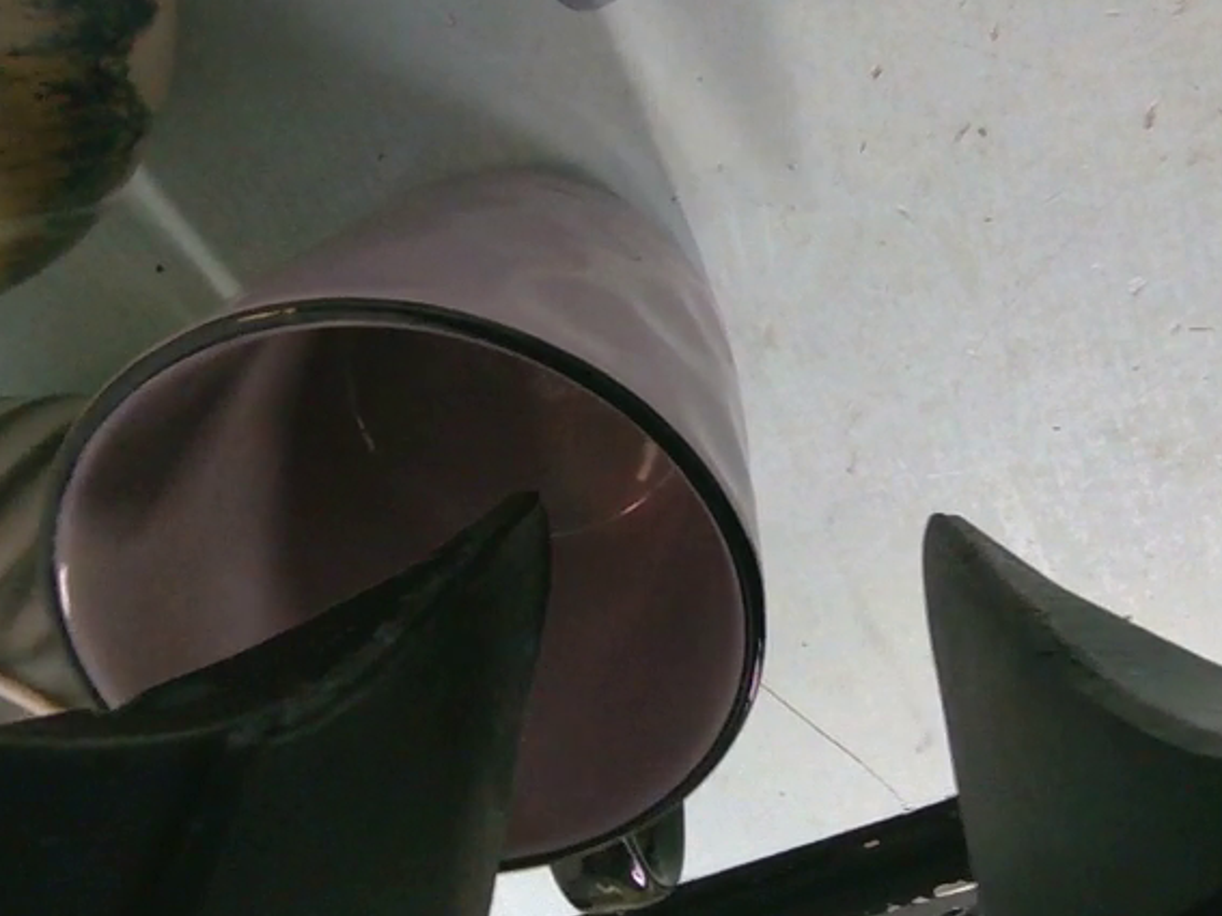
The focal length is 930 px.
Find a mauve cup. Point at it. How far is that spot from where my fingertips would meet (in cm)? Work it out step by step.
Where the fingertips would meet: pixel (732, 536), depth ≈ 14.9 cm
Mauve cup: pixel (427, 509), depth ≈ 19.9 cm
Ahead = object depth − fingertip depth = 19.9 − 14.9 = 5.0 cm
Right of the fingertips ≈ -6.6 cm
Down from the fingertips ≈ 0.0 cm
Straight-line distance = √(ahead² + right² + down²) = √(5.0² + (-6.6)² + 0.0²) = 8.3 cm
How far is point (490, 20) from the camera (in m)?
0.162
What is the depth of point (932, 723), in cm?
24.3
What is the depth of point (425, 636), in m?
0.094
